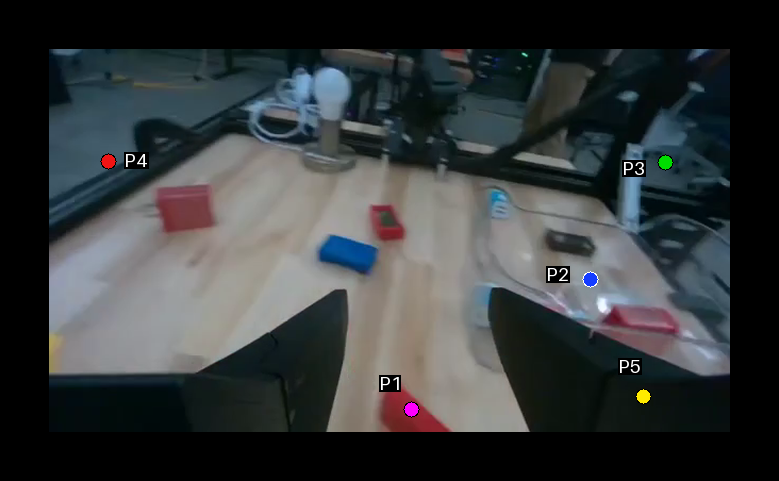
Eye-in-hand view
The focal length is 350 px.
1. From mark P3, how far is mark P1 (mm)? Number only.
4742
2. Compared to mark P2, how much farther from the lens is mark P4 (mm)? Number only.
1883
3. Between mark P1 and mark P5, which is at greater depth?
mark P1
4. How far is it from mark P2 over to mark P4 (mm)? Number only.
2955
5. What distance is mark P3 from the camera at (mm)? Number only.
3759
